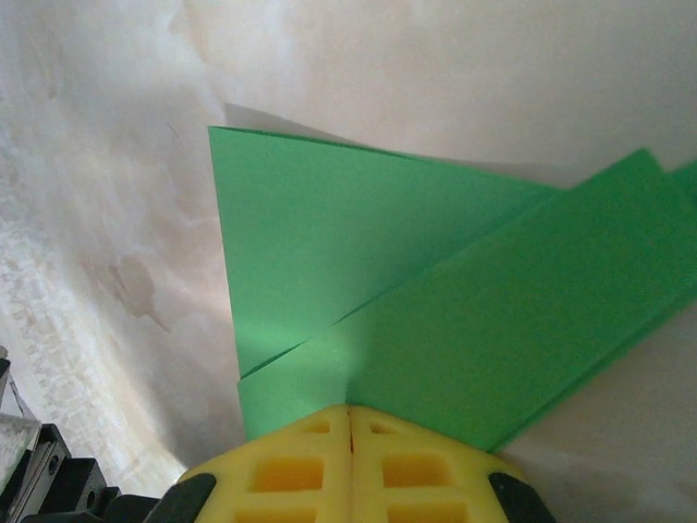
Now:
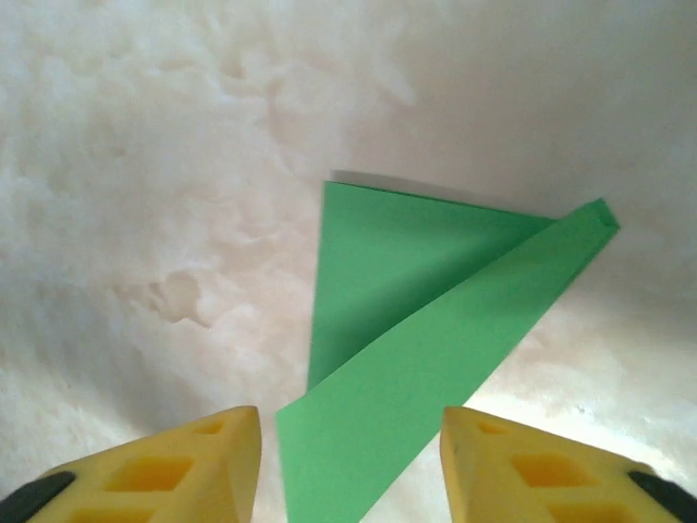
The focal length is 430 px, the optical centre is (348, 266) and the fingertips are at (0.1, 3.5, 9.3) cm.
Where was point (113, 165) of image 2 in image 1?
[51, 108]
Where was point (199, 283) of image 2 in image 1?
[151, 274]
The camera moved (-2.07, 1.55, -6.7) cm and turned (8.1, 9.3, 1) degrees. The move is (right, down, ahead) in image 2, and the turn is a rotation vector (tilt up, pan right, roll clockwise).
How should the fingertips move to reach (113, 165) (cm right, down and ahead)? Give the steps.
Same point in image 1: (51, 108)
Lens distortion: small
Without the rotation = (51, 108) rotated by (-8.1, -9.3, -1) degrees = (-52, 164)
Shift in x = -52 − 113 = -165 px
Pixels from centre = -52 − 348 = -400 px
Depth = (focal length × move right − pixels from centre × move ahead) / shift = (430 × (-2.07) − (-400) × (-6.7)) / (-165) = (-890.1 − 2680) / (-165) = -3570.1 / (-165) = 21.6 cm
Right of the camera = (x − centre x) × depth / focal length = (113 − 348) × 21.6 / 430 = -11.8 cm
Down from the camera = (y − centre y) × depth / focal length = (165 − 266) × 21.6 / 430 = -5.1 cm
From the fingertips = (right, down, depth) − fingertips = (-11.8, -5.1, 21.6) − (0.1, 3.5, 9.3) = (-11.9, -8.6, 12.3) cm
Would closing now pinch that exact spot? no
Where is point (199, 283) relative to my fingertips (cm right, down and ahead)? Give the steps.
Same point in image 1: (151, 274)
Lens distortion: small
Without the rotation = (151, 274) rotated by (-8.1, -9.3, -1) degrees = (56, 344)
Shift in x = 56 − 199 = -143 px
Pixels from centre = 56 − 348 = -292 px
Depth = (focal length × move right − pixels from centre × move ahead) / shift = (430 × (-2.07) − (-292) × (-6.7)) / (-143) = (-890.1 − 1956.4) / (-143) = -2846.5 / (-143) = 19.9 cm
Right of the camera = (x − centre x) × depth / focal length = (199 − 348) × 19.9 / 430 = -6.9 cm
Down from the camera = (y − centre y) × depth / focal length = (283 − 266) × 19.9 / 430 = 0.8 cm
From the fingertips = (right, down, depth) − fingertips = (-6.9, 0.8, 19.9) − (0.1, 3.5, 9.3) = (-7.0, -2.7, 10.6) cm
Would closing now pinch that exact spot? no
